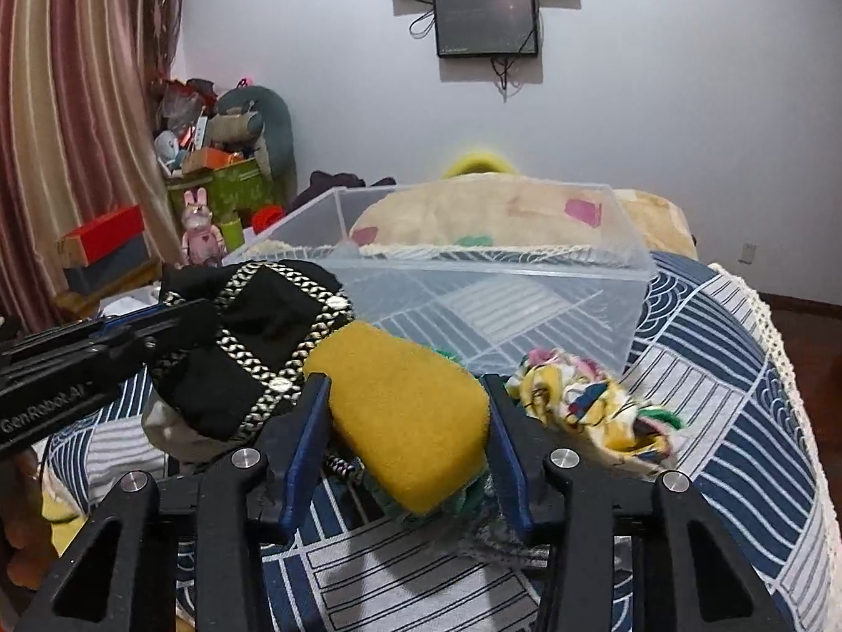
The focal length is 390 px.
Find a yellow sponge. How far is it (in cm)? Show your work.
Position in the image: (410, 411)
Endpoints: (350, 446), (455, 363)
Span in the image = sqrt((455 - 350)**2 + (446 - 363)**2) = 134 px
Actual span ~ 3.9 cm
Distance = focal length * actual span / span in the image = 390 * 3.9 / 134 = 11.4 cm
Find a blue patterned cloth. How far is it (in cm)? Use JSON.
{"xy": [372, 600], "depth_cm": 11.3}
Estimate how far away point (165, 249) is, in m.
1.637
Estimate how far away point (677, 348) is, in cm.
18.5
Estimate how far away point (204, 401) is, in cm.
13.8
